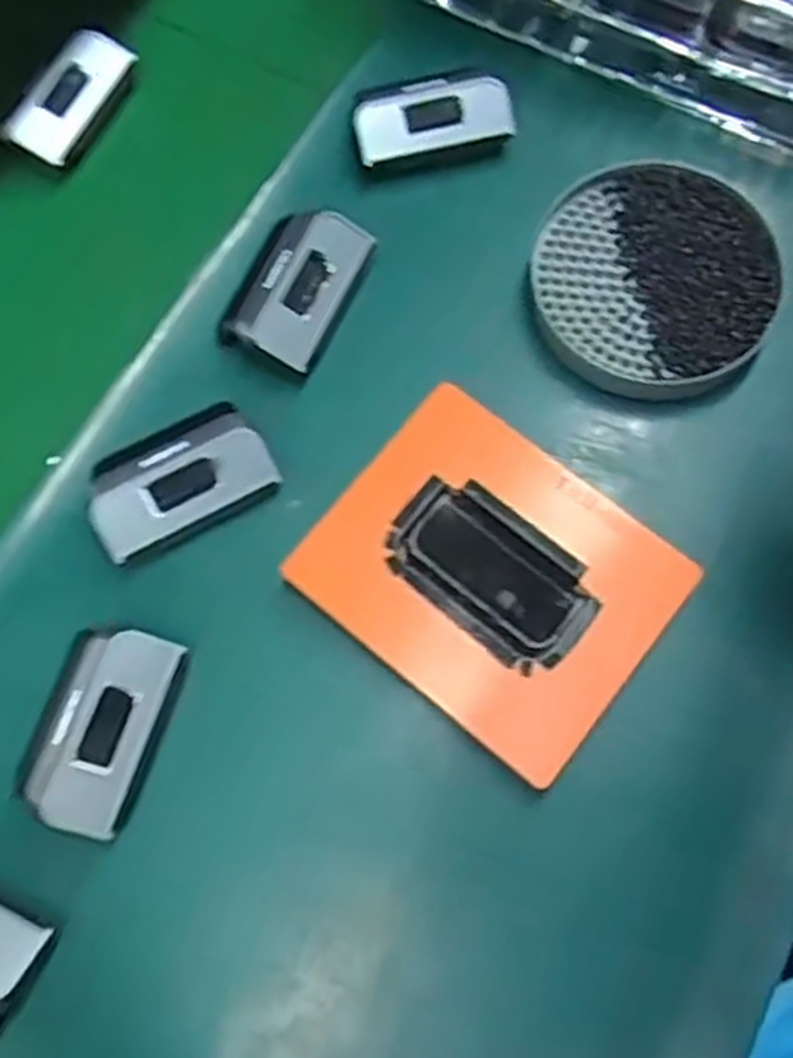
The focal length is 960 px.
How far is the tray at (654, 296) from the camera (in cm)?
45.5
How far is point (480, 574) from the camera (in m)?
0.396
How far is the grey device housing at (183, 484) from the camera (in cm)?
41.6
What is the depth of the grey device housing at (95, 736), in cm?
39.1
